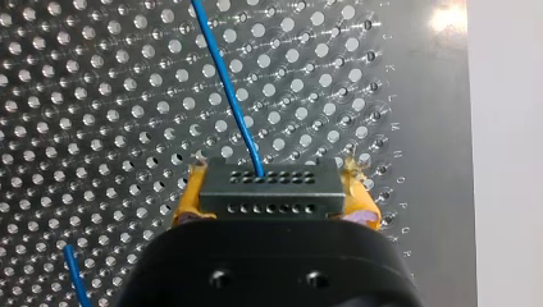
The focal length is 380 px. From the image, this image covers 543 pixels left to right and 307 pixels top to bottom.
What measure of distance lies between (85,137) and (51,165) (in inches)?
1.55

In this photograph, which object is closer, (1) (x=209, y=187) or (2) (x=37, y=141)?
(1) (x=209, y=187)

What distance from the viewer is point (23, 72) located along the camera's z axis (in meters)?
0.287

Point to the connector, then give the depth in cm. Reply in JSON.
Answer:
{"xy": [265, 189], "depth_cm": 11.9}

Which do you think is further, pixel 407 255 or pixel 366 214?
pixel 407 255

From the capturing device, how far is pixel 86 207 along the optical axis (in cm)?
31.6

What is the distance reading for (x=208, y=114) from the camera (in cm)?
28.1

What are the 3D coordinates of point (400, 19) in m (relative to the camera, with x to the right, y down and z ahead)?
(0.082, -0.088, 0.244)

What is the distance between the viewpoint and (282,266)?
0.257ft

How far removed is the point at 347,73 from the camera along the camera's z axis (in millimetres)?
258

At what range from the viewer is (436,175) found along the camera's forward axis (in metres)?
0.270

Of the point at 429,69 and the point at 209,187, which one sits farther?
the point at 429,69

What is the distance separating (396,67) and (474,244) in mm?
143

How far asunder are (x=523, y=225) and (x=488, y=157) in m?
0.060

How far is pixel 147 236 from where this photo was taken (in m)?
0.315

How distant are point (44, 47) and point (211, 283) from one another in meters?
0.275

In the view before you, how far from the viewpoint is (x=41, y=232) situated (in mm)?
325

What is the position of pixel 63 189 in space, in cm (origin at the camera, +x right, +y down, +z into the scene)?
(-16.7, 2.6, 31.1)
